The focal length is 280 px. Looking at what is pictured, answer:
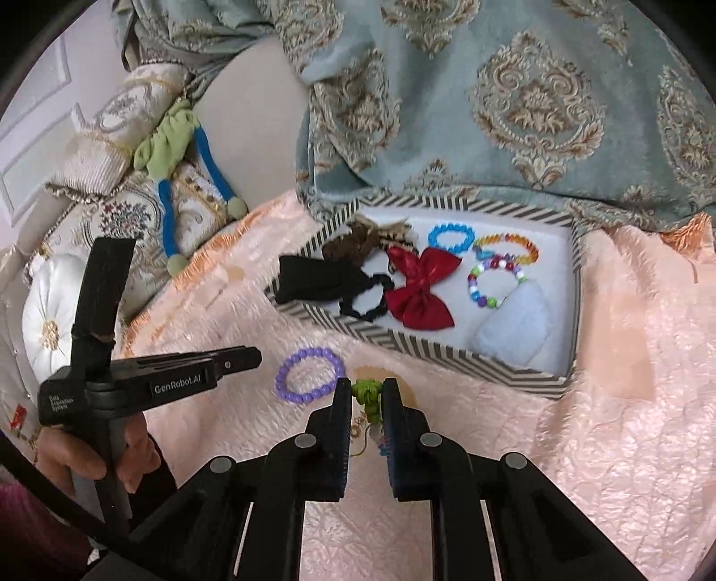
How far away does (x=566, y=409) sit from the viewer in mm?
150

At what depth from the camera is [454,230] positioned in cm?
33.7

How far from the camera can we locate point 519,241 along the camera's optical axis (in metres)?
0.285

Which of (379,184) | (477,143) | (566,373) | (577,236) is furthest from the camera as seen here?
(379,184)

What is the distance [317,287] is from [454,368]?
0.161 metres

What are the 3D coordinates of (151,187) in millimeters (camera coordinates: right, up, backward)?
(-657, 410, -610)

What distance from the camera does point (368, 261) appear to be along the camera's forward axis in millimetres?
352

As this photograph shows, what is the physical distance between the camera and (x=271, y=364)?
282 mm

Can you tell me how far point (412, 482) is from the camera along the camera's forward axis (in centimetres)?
6.7

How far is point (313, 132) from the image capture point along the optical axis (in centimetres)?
43.6

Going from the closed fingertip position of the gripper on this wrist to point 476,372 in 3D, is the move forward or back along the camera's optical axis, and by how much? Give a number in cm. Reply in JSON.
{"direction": "forward", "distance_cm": 6.9}

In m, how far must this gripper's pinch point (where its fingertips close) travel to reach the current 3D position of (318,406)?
0.119

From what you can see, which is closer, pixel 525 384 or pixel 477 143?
pixel 525 384

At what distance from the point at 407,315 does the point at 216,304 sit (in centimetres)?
33.3

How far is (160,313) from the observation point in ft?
1.610

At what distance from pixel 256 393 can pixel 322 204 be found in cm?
38.1

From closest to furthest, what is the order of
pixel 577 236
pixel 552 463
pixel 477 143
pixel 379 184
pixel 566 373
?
1. pixel 552 463
2. pixel 566 373
3. pixel 577 236
4. pixel 477 143
5. pixel 379 184

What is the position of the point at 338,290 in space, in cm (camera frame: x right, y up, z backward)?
(-2.5, 3.0, -30.5)

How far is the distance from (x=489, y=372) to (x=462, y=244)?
0.182 m

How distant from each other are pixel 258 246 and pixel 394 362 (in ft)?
1.268

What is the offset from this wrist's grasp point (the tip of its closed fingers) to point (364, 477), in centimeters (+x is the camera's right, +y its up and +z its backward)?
(0.2, -7.9, -4.7)

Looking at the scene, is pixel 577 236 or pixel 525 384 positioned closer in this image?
pixel 525 384

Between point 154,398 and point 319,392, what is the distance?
6.02 inches

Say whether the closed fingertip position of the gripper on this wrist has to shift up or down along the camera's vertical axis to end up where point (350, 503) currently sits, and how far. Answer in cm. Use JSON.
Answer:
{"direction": "down", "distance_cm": 9.6}

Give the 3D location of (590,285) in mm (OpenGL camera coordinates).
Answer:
(229, 32, -203)

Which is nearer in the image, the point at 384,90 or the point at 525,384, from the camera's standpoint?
the point at 525,384

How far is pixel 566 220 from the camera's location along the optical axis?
0.250m
